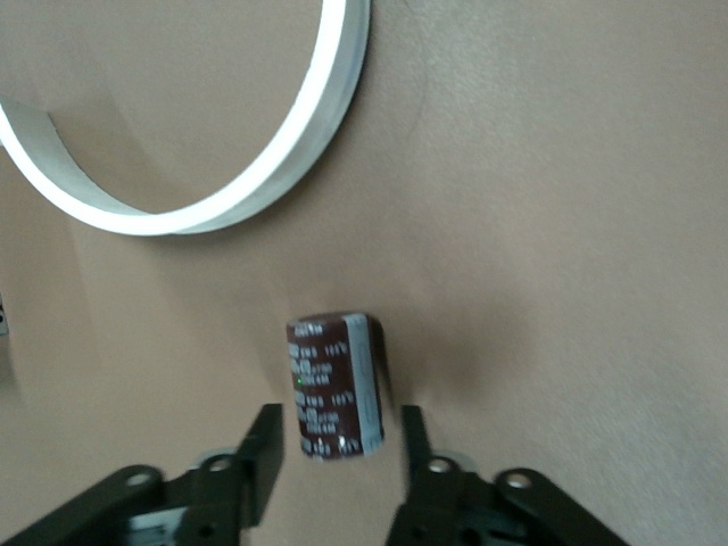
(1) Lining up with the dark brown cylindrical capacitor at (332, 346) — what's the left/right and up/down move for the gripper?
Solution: I'd say 0.0 in left and 1.6 in up.
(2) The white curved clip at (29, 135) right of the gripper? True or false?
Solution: False
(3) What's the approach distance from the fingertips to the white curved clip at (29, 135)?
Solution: 1.1 in more.
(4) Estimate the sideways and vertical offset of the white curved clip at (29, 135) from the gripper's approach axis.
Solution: Move the gripper 5.2 in left and 4.7 in up.
